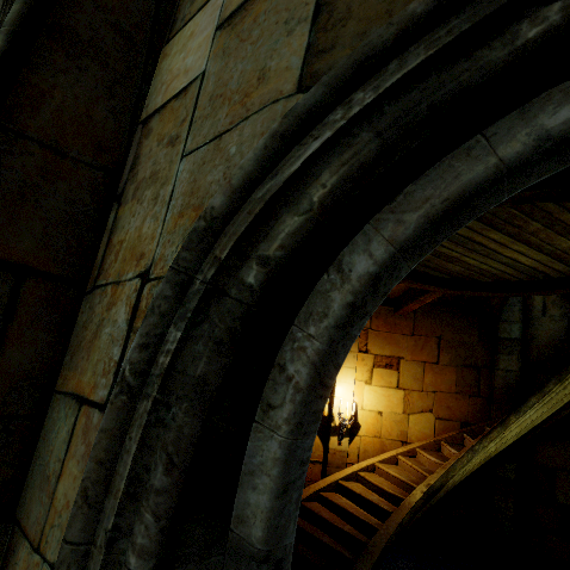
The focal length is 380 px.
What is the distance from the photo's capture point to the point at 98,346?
4.36 feet

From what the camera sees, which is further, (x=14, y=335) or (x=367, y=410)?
(x=367, y=410)

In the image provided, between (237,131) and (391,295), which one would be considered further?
(391,295)

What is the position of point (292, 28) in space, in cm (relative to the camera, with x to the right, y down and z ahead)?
(2, -73, 117)

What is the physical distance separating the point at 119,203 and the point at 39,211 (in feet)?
1.04

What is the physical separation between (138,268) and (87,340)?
1.25 feet

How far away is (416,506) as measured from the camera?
5934 mm

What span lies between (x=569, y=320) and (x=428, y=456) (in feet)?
13.8

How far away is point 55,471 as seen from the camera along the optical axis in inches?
48.1

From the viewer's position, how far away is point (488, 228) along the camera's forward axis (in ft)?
16.1

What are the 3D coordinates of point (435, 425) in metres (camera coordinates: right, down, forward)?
(3.47, 3.27, 8.76)

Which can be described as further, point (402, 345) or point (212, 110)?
point (402, 345)

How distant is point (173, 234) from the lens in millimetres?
1237

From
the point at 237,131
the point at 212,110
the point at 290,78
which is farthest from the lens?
the point at 212,110

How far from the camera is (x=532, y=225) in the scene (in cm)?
473

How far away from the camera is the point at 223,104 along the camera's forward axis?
1310mm

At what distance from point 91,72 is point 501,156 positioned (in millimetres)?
1744

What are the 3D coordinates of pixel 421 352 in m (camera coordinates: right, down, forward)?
(3.26, 1.66, 9.26)

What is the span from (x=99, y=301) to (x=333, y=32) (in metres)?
1.19

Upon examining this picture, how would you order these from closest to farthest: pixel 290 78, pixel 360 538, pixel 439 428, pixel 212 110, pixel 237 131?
pixel 290 78, pixel 237 131, pixel 212 110, pixel 360 538, pixel 439 428

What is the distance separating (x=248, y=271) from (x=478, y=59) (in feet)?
1.94

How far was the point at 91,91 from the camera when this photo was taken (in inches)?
69.1

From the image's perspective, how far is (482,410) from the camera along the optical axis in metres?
8.59
